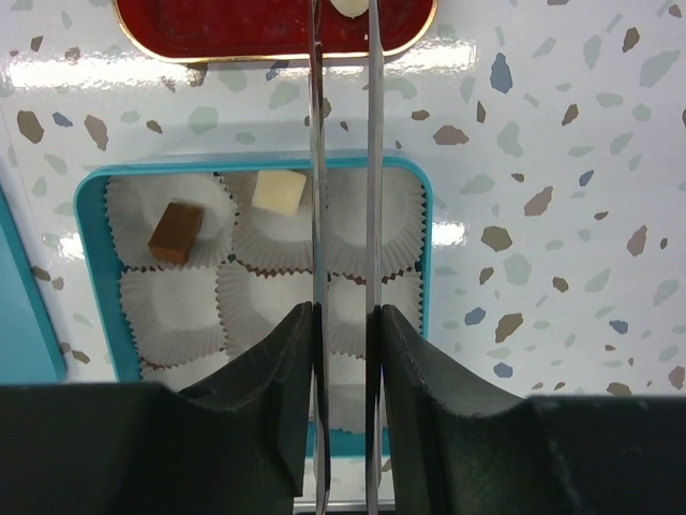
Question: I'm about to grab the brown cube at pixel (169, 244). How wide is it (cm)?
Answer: 2.2 cm.

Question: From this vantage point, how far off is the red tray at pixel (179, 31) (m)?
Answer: 0.234 m.

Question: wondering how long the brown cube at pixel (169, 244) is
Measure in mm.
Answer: 39 mm.

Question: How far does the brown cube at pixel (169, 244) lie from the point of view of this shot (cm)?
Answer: 24.2 cm.

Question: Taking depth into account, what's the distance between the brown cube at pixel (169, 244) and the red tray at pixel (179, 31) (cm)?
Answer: 11.9 cm.

